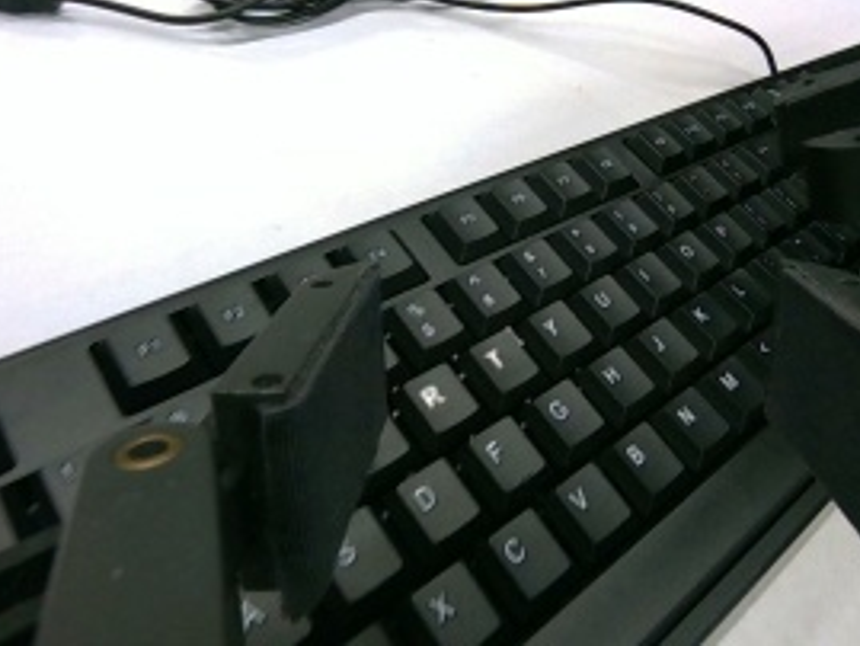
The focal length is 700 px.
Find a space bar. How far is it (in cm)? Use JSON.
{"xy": [634, 602], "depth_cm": 14.2}
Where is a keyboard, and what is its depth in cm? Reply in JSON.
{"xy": [586, 500], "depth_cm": 15.2}
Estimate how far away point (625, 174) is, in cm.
22.6
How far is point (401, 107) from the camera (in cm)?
25.6
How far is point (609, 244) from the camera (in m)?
0.20
